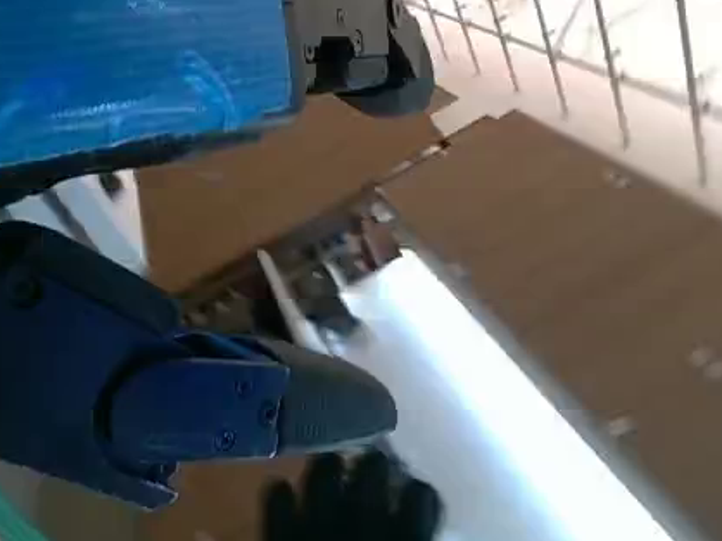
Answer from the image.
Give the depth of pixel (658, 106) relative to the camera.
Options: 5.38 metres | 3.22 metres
3.22 metres
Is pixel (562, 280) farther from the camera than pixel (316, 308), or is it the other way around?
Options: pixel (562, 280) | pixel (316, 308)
pixel (316, 308)
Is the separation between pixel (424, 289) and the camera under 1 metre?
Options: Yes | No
No
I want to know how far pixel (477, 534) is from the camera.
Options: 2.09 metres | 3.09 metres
2.09 metres
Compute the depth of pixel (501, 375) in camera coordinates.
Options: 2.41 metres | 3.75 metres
2.41 metres
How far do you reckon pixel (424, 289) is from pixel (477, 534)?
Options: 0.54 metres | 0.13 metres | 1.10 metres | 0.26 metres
1.10 metres
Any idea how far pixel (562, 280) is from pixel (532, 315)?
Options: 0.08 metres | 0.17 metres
0.17 metres
